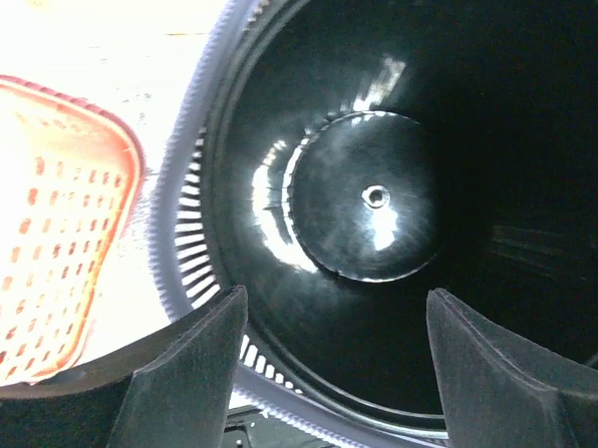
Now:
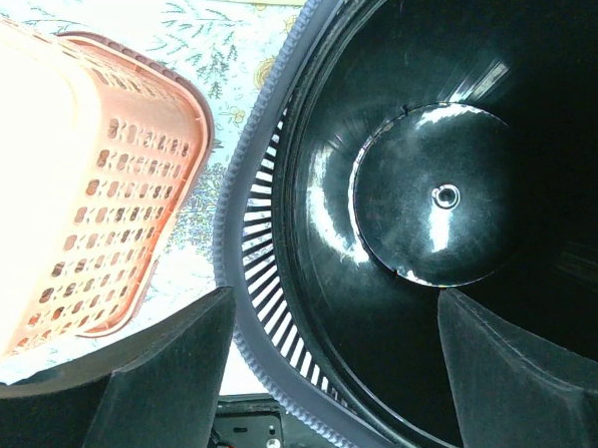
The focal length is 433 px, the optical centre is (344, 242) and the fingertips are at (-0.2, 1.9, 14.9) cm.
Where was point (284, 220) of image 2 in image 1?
[217, 230]
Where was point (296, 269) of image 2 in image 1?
[238, 280]
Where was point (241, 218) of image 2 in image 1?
[176, 231]
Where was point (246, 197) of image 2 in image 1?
[175, 210]
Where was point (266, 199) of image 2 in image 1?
[195, 212]
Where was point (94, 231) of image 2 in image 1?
[32, 269]
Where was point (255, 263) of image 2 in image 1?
[194, 277]
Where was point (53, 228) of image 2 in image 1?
out of view
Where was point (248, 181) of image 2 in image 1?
[175, 195]
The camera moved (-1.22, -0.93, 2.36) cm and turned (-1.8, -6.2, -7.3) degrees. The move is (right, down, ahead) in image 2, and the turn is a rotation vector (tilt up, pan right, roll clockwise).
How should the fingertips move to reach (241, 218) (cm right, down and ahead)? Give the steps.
In image 1: (176, 231)
Lens distortion: small
Without the rotation = (176, 231) rotated by (1.8, 6.2, 7.3) degrees = (231, 200)
Parallax in y = 200 - 218 = -18 px
Pixels from centre = 200 - 242 = -42 px
Depth = (focal length · move down - pixels from centre · move ahead) / parallax = (433 · (-0.93) - (-42) · 2.36) / (-18) = (-402.69 - (-99.12)) / (-18) = -303.57 / (-18) = 16.9 cm
Right of the camera = (x - centre x) · depth / focal length = (241 - 344) · 16.9 / 433 = -4.0 cm
Down from the camera = (y - centre y) · depth / focal length = (218 - 242) · 16.9 / 433 = -0.9 cm
From the fingertips = (right, down, depth) - fingertips = (-4.0, -0.9, 16.9) - (-0.2, 1.9, 14.9) = (-3.8, -2.8, 2.0) cm
Between the fingers? no
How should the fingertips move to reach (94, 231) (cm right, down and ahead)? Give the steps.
In image 1: (32, 269)
Lens distortion: small
Without the rotation = (32, 269) rotated by (1.8, 6.2, 7.3) degrees = (98, 220)
Parallax in y = 220 - 231 = -11 px
Pixels from centre = 220 - 242 = -22 px
Depth = (focal length · move down - pixels from centre · move ahead) / parallax = (433 · (-0.93) - (-22) · 2.36) / (-11) = (-402.69 - (-51.92)) / (-11) = -350.77 / (-11) = 31.9 cm
Right of the camera ≈ -18.6 cm
Down from the camera ≈ -0.8 cm
From the fingertips = (right, down, depth) - fingertips = (-18.6, -0.8, 31.9) - (-0.2, 1.9, 14.9) = (-18.4, -2.7, 17.0) cm
Between the fingers? no
